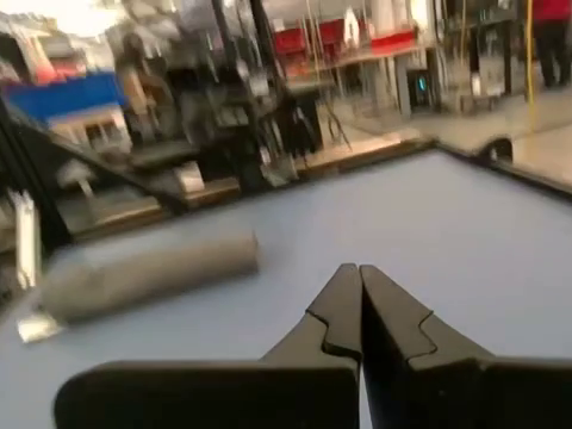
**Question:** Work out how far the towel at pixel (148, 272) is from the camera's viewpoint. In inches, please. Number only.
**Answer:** 17.2

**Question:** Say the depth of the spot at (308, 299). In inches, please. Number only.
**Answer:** 15.5

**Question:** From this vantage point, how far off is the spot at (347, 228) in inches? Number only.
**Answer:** 21.0

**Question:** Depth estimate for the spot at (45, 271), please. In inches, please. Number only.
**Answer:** 25.3

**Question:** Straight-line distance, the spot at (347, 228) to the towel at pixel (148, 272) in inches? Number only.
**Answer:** 10.2

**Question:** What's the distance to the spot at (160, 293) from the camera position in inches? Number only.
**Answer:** 17.6

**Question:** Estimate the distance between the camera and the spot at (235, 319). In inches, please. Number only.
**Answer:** 15.5

